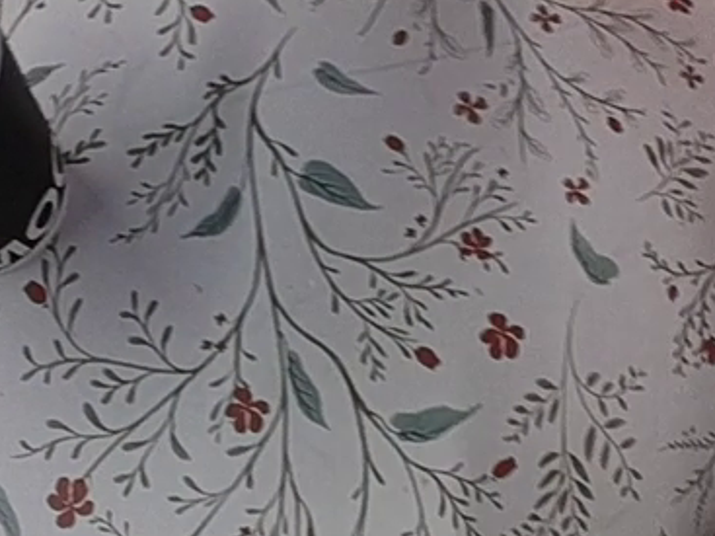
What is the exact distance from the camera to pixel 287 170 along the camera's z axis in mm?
248

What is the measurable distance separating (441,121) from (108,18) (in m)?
0.15

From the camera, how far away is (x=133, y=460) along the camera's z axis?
0.22m

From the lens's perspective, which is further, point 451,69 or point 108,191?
point 451,69

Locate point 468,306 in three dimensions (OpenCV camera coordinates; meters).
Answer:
(0.041, 0.014, 0.241)

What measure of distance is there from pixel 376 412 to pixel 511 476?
0.179ft

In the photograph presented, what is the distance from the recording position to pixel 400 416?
0.23m

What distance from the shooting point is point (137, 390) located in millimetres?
224

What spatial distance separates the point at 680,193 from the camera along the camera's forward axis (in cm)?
26.1

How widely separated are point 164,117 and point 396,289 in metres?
0.11

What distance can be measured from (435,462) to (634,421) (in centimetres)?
8.0

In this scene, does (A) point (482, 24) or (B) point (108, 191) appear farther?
(A) point (482, 24)

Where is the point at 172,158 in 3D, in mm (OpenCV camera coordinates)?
(-71, -42, 246)

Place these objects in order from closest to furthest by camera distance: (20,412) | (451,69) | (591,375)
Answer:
(20,412), (591,375), (451,69)

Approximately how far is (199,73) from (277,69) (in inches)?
1.25

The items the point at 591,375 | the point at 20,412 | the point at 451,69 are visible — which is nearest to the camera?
the point at 20,412

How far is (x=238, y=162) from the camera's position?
248 mm

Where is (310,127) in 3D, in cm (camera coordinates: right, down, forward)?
(-1.8, -5.4, 25.3)

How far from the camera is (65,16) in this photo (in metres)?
0.26

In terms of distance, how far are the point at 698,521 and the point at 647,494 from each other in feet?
0.09

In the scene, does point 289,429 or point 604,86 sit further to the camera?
point 604,86

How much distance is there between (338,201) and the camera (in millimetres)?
247

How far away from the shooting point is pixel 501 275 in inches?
9.65
